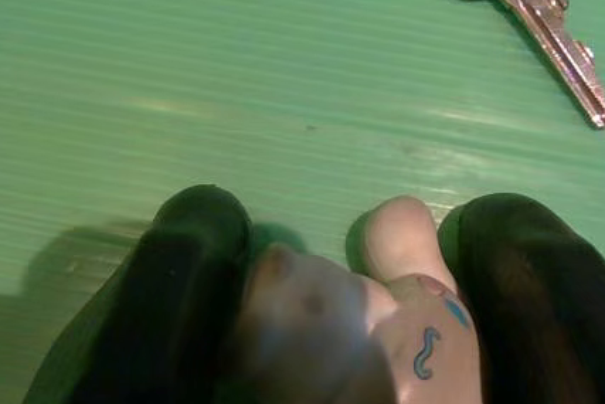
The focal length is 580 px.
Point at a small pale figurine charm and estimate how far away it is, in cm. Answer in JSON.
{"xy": [364, 363], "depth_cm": 7.7}
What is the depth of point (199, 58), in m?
0.123
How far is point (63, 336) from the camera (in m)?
0.070
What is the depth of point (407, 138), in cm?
11.7
